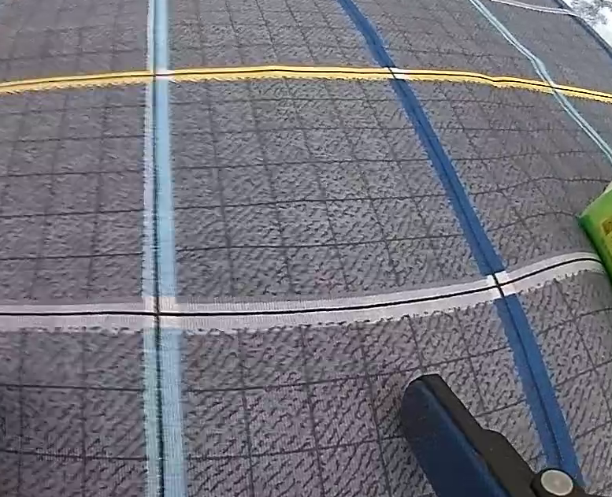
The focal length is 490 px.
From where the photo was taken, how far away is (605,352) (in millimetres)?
147

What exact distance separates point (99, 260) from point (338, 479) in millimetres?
91

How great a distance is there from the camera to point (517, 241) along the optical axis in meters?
0.168

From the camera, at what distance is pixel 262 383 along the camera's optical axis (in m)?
0.122

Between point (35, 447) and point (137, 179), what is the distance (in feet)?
0.302

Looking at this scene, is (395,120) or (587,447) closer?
(587,447)

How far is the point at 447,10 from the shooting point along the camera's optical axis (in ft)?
0.905

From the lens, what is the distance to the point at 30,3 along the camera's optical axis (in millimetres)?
216

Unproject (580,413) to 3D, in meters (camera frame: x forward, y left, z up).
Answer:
(0.132, -0.091, -0.051)

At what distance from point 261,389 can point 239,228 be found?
0.052 metres

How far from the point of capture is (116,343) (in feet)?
0.392

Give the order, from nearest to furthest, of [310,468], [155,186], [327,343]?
[310,468] < [327,343] < [155,186]

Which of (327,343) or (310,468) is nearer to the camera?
(310,468)

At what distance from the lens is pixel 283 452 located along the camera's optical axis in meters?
0.113

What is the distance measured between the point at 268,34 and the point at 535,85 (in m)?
0.151

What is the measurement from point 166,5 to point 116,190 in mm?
132

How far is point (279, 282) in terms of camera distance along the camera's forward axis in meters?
0.140

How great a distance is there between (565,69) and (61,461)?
329 millimetres

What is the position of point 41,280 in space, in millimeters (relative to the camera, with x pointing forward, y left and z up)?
(125, 76, -10)

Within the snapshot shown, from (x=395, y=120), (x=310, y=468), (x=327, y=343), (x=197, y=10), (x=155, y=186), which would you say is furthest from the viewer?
(x=197, y=10)

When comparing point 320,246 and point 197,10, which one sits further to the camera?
point 197,10

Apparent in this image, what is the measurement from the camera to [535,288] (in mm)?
157

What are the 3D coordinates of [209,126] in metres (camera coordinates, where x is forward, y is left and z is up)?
(0.174, 0.035, 0.045)
